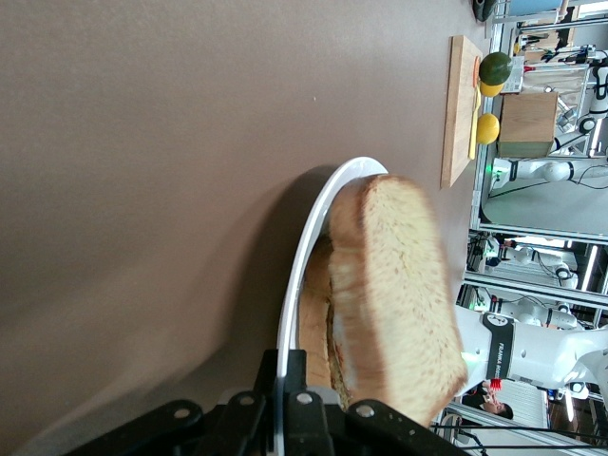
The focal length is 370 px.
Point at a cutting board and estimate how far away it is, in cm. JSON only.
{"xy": [461, 90], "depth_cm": 60.2}
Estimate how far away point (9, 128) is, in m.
0.08
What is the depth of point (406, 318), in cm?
17.4
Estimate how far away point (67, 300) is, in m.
0.10
